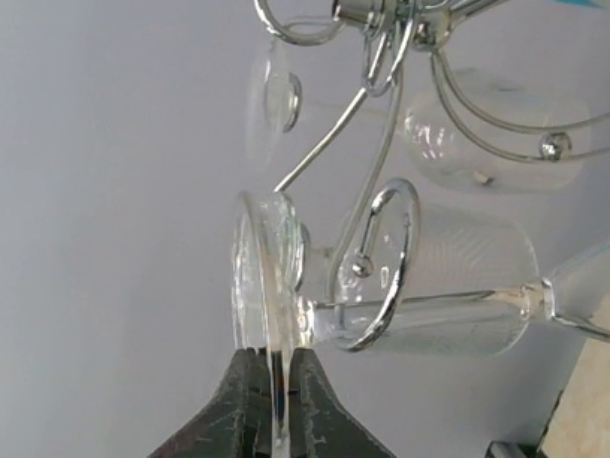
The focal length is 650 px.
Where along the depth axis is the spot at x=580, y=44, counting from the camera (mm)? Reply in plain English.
The spot at x=580, y=44 appears at a camera distance of 550 mm.
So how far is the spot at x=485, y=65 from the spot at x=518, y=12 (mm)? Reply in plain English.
The vector from the spot at x=485, y=65 to the spot at x=518, y=12 has a length of 47 mm.
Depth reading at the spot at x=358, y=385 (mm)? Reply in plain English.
The spot at x=358, y=385 lies at roughly 614 mm from the camera.
